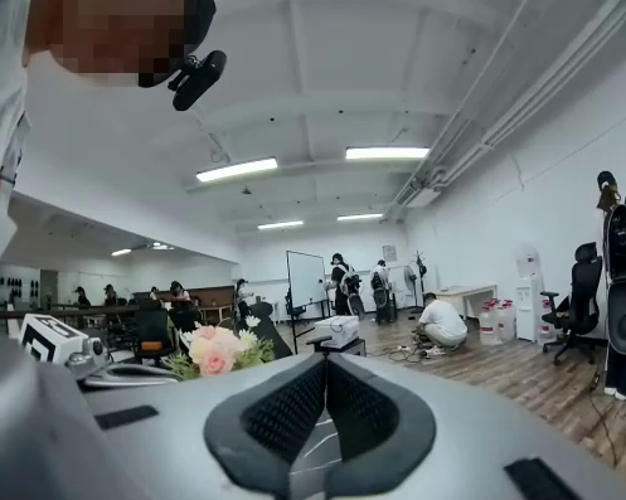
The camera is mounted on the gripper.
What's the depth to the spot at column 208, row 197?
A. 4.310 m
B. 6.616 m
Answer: A.
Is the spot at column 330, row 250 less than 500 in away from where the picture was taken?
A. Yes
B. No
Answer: A.
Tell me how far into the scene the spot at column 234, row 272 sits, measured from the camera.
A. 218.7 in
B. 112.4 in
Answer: A.
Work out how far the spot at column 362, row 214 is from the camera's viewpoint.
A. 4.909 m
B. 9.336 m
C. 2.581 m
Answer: A.
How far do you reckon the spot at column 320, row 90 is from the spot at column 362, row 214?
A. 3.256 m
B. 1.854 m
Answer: A.
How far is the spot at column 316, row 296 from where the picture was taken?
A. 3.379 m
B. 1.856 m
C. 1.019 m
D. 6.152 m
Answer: A.
